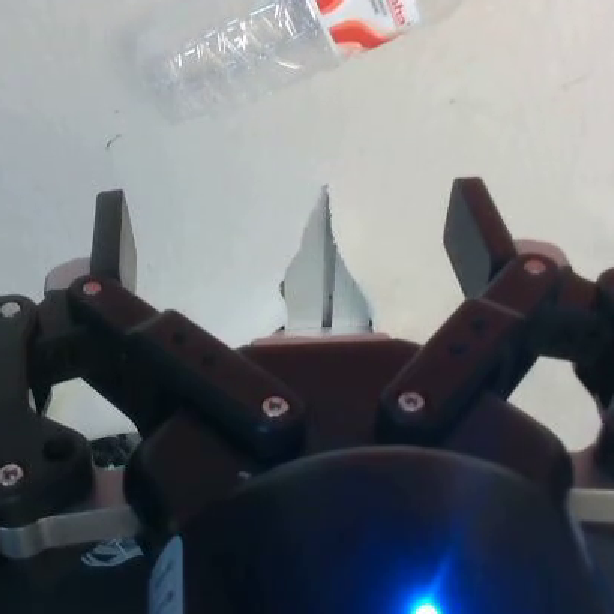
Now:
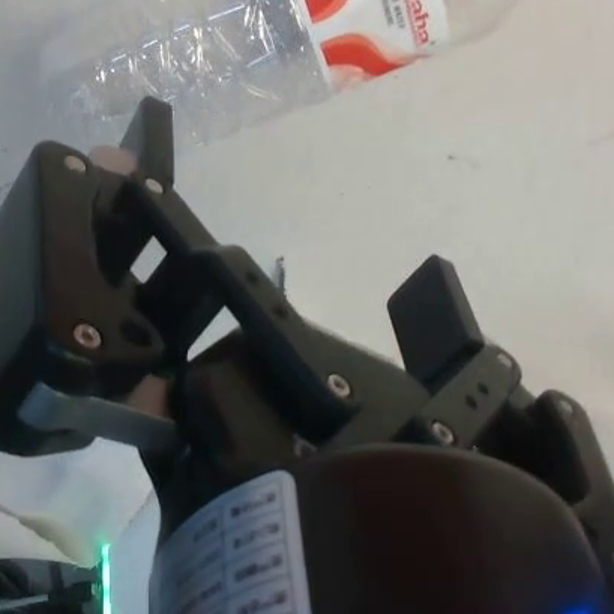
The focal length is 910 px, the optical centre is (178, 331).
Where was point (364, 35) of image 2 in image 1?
[359, 21]
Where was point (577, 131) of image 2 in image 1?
[551, 75]
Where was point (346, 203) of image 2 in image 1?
[372, 140]
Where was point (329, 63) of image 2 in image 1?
[336, 41]
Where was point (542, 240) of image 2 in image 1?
[536, 163]
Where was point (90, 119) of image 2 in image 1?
[173, 87]
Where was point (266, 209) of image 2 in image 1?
[310, 148]
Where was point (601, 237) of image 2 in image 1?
[585, 159]
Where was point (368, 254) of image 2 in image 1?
[395, 180]
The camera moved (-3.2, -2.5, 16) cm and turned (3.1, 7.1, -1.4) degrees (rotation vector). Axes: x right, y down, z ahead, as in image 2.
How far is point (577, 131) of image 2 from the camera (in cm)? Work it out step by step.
Match in image 1: (551, 75)
Lens distortion: small
Without the rotation = (551, 75) rotated by (-3.1, -7.1, 1.4) degrees = (426, 144)
Disparity in x = 426 - 577 = -151 px
Pixels from centre = 426 - 178 = 248 px
Depth = (focal length * move right - pixels from centre * move ahead) / disparity = (910 * (-3.2) - 248 * 16) / (-151) = (-2912 - 3968) / (-151) = -6880 / (-151) = 45.6 cm
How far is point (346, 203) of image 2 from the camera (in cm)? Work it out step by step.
Match in image 1: (372, 140)
Lens distortion: small
Without the rotation = (372, 140) rotated by (-3.1, -7.1, 1.4) degrees = (259, 197)
Disparity in x = 259 - 346 = -87 px
Pixels from centre = 259 - 178 = 81 px
Depth = (focal length * move right - pixels from centre * move ahead) / disparity = (910 * (-3.2) - 81 * 16) / (-87) = (-2912 - 1296) / (-87) = -4208 / (-87) = 48.4 cm
